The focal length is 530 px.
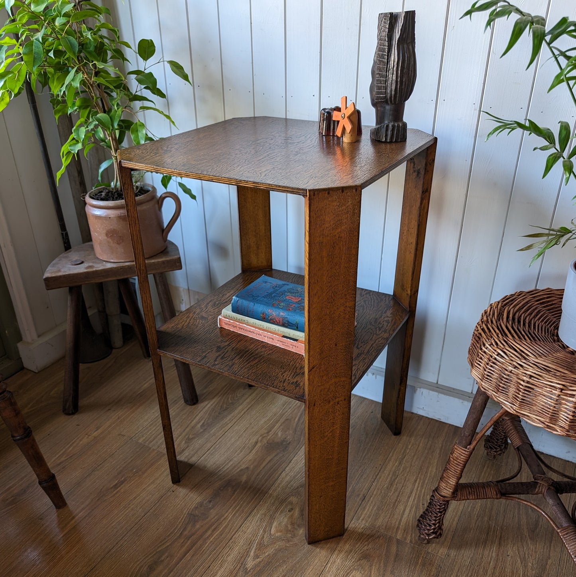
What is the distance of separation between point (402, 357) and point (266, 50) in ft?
3.08

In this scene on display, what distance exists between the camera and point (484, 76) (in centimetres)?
125

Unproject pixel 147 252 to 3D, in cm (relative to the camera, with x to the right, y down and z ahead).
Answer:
(-42, -11, 157)

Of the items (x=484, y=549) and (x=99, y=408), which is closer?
(x=484, y=549)

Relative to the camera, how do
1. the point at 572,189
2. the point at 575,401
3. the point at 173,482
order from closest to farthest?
the point at 575,401
the point at 572,189
the point at 173,482

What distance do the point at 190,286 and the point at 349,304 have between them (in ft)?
3.66

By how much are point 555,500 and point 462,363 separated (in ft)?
1.59

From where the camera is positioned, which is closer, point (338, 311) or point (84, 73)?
point (338, 311)

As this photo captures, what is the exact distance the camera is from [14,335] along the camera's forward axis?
1.88m

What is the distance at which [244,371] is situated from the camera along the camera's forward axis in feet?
3.94

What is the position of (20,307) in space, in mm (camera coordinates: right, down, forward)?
(-915, 64, 1814)

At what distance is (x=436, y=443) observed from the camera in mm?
1601

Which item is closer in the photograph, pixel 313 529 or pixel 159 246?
pixel 313 529

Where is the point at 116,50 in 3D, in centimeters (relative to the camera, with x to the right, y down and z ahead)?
(-46, -64, 142)

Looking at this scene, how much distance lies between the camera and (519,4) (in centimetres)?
115

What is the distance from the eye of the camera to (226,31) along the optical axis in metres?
1.52

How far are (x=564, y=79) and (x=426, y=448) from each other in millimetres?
1106

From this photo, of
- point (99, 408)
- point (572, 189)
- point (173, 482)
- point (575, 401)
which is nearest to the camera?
point (575, 401)

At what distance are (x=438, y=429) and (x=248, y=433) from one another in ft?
1.94

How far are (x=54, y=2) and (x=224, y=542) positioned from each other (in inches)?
54.7

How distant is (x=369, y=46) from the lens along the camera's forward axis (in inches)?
52.7

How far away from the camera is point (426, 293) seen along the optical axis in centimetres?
155

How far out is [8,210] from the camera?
1709 mm
